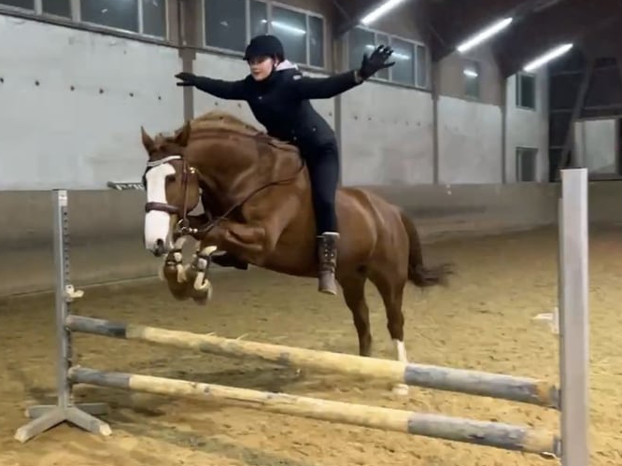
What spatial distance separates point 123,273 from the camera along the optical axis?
25.2 ft

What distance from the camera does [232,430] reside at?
281 cm

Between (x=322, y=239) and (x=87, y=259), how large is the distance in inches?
190

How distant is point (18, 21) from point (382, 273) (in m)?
5.21

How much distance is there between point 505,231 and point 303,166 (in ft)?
38.0

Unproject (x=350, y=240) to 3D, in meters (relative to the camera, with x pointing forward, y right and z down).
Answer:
(3.30, 0.18, 0.03)

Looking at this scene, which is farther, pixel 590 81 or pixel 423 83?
pixel 590 81

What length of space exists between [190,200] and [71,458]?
97 cm

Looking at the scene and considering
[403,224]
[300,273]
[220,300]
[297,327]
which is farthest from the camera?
[220,300]

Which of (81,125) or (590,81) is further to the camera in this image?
(590,81)

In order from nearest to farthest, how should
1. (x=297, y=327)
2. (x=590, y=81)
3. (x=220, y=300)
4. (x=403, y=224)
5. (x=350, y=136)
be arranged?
(x=403, y=224) → (x=297, y=327) → (x=220, y=300) → (x=350, y=136) → (x=590, y=81)

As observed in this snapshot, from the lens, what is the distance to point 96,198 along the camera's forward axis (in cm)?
742

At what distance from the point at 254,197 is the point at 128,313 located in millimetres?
3185

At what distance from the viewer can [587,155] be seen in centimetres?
1713

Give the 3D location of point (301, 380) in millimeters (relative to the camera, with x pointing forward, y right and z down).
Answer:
(3675, -49, 734)

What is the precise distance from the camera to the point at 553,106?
56.5 ft

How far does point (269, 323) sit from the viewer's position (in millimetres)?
5305

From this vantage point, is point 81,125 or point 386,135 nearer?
point 81,125

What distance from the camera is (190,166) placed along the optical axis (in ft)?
8.93

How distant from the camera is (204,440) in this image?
8.80 ft

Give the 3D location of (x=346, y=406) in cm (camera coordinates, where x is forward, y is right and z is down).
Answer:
(220, 11, 52)

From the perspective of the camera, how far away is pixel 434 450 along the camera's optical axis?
2.56 meters

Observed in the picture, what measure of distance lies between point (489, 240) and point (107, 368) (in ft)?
29.9
